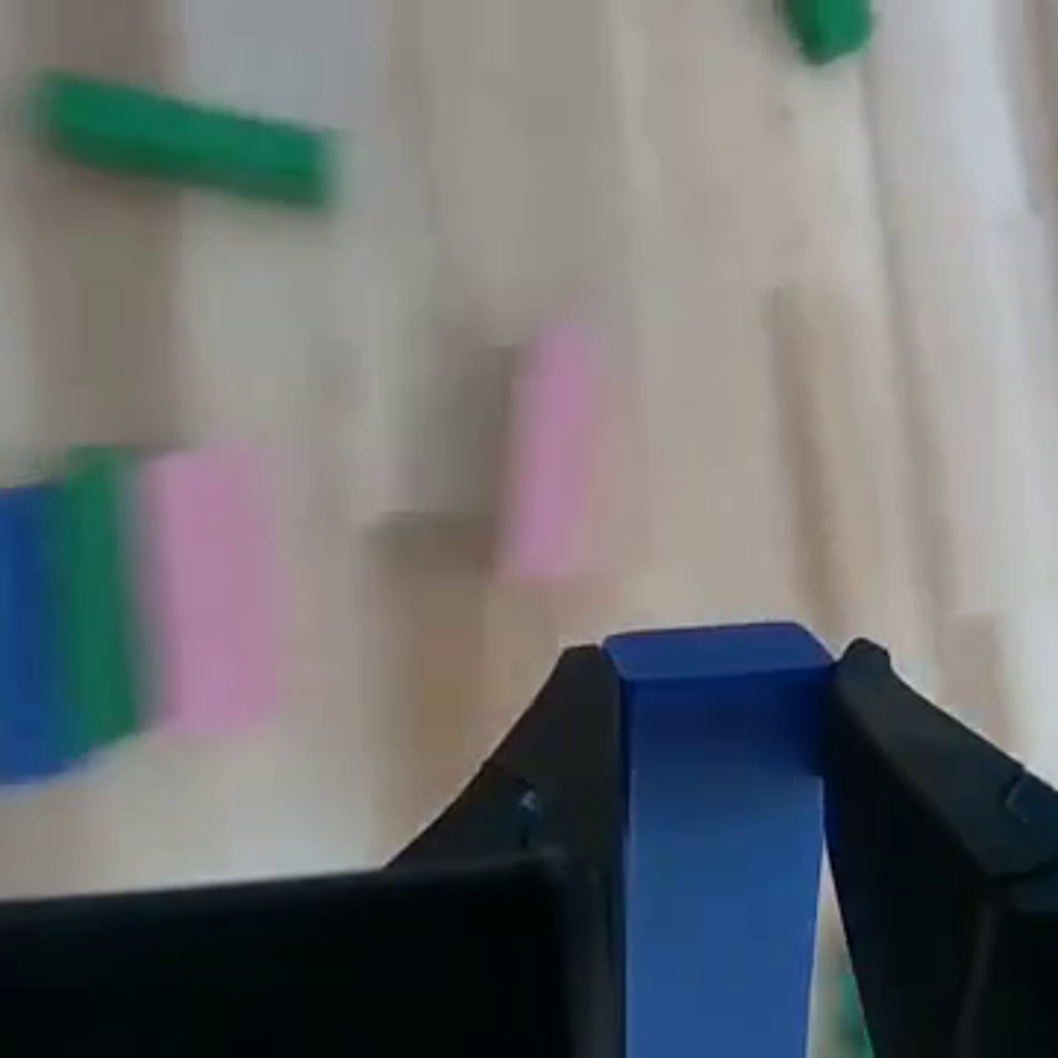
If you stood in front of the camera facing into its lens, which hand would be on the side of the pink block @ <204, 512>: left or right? Right
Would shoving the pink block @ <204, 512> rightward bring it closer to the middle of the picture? Yes
